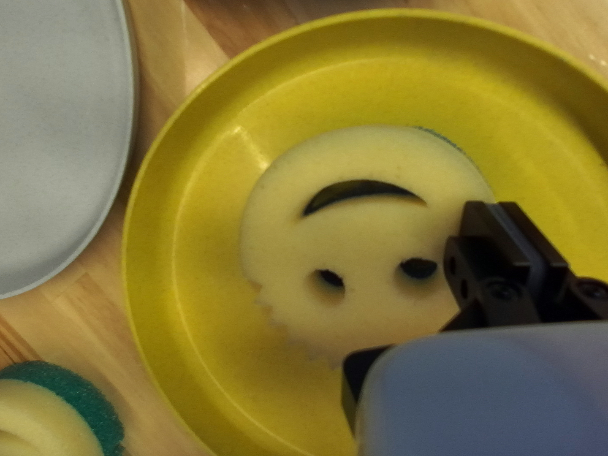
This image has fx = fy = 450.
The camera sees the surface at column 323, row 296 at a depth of 7.1 inches.
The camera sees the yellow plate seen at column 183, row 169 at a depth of 8.6 inches.
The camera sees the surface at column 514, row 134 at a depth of 7.4 inches.
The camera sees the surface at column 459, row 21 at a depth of 6.4 inches.
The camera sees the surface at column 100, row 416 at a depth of 10.5 inches.
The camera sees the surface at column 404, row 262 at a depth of 6.9 inches.
